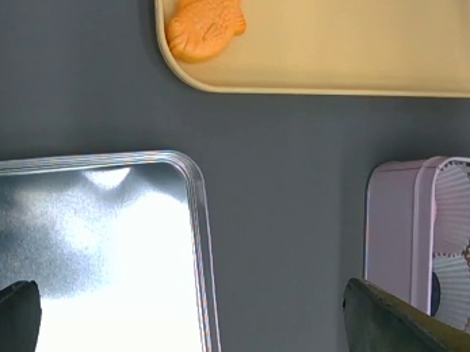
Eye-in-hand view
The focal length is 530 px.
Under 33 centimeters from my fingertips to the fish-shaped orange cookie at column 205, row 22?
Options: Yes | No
Yes
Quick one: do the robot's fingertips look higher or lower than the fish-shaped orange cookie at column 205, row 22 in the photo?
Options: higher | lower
lower
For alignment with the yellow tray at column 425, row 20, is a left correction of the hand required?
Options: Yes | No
No
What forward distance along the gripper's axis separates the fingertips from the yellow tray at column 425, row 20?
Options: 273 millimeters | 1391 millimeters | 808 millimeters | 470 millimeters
273 millimeters
